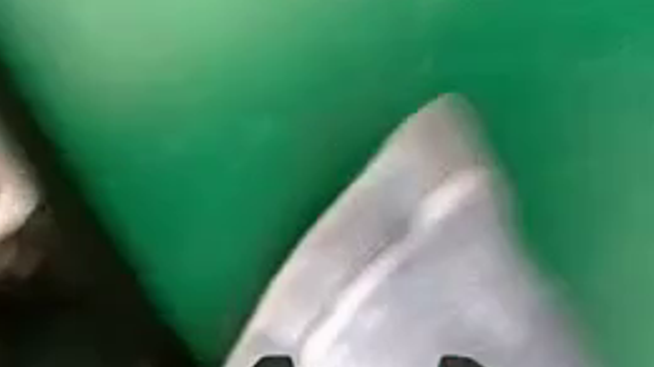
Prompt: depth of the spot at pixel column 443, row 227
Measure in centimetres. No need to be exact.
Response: 17 centimetres from the camera.

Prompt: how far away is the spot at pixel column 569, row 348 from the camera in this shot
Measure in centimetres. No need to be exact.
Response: Approximately 18 centimetres.

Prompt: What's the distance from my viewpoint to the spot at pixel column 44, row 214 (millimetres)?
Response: Approximately 176 millimetres.

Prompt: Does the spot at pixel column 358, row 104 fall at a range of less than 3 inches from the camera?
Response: no

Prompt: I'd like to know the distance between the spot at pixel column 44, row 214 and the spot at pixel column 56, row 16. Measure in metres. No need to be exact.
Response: That's roughly 0.04 metres.

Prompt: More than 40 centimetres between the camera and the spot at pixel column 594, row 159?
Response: no

